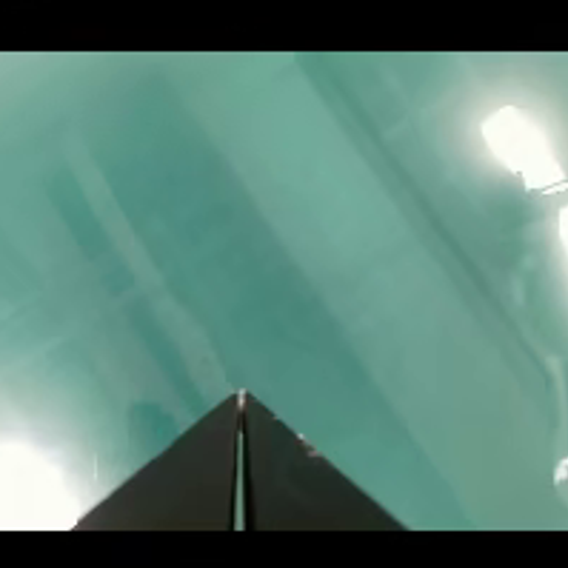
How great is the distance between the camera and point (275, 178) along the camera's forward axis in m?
0.472

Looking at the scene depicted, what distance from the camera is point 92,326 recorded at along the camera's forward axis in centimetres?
43.8

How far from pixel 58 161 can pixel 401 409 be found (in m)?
0.284

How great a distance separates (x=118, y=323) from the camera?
44.0 cm

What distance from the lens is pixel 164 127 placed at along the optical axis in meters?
0.472

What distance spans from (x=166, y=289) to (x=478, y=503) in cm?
24.4

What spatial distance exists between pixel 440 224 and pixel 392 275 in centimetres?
5.1

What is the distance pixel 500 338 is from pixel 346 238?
4.87 inches

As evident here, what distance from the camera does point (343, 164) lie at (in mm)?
479

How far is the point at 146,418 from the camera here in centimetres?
43.1

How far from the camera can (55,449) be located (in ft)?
1.371

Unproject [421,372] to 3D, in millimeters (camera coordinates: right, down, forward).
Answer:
(91, 59, 458)

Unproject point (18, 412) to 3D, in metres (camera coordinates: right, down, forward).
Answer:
(-0.167, 0.081, 0.422)

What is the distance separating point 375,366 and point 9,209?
0.265 m

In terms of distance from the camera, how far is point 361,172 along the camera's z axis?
1.573 ft

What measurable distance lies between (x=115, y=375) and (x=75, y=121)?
17.9cm

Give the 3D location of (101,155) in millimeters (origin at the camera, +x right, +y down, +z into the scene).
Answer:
(-125, -88, 465)

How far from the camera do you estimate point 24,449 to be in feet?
1.369
